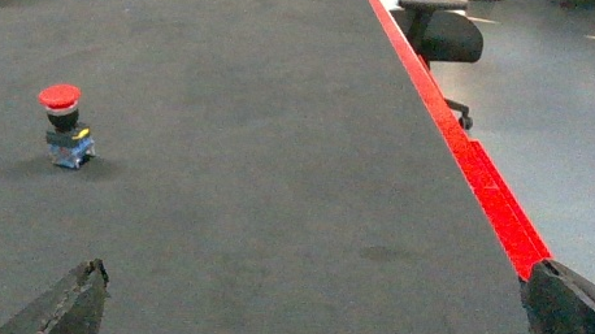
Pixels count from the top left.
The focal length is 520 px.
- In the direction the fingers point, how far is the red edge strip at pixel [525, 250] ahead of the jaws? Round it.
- 27 cm.
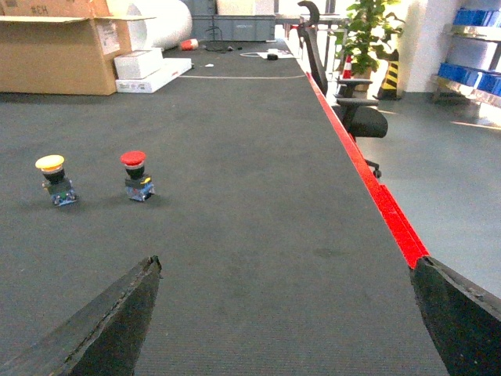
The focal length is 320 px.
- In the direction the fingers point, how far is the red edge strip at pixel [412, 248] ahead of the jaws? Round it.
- 27 cm.
